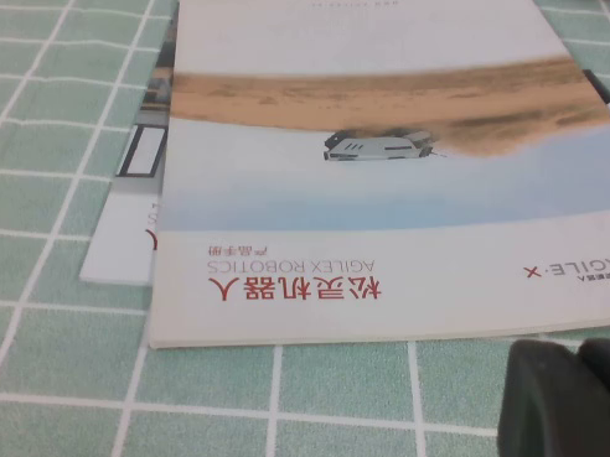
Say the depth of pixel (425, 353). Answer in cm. Roughly 28.0 centimeters
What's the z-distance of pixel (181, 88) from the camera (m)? Roughly 0.420 meters
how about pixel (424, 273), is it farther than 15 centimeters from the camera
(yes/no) Yes
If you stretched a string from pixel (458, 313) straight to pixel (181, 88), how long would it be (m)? Roughly 0.212 meters
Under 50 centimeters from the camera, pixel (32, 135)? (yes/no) Yes
